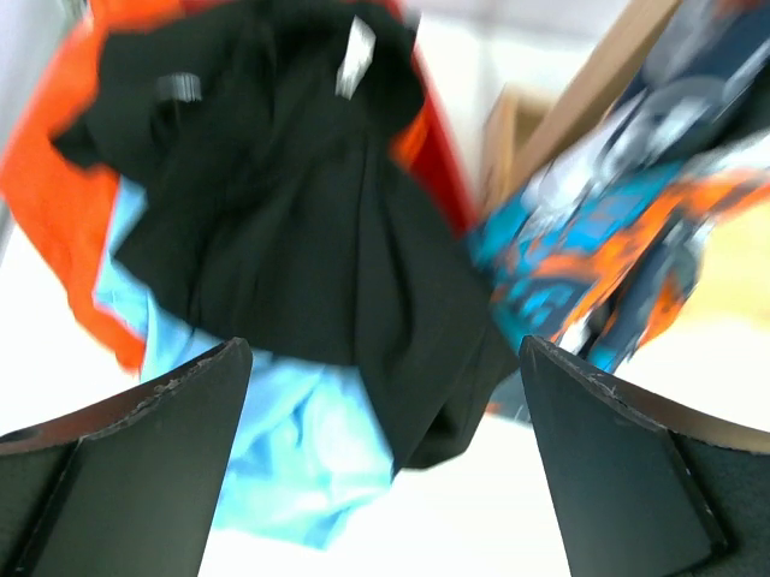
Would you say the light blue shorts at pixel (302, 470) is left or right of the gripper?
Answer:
left
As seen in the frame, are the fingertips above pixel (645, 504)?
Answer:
Yes.
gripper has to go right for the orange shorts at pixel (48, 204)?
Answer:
No.
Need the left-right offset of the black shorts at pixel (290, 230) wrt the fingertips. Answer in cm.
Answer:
left by 6.4
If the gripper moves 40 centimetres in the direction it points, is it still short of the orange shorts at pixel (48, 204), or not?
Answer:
No.
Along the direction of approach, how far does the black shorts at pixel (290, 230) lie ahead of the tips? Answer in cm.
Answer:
15.6
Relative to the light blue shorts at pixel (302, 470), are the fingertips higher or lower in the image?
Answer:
Higher.
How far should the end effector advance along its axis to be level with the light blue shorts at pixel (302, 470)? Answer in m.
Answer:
0.028
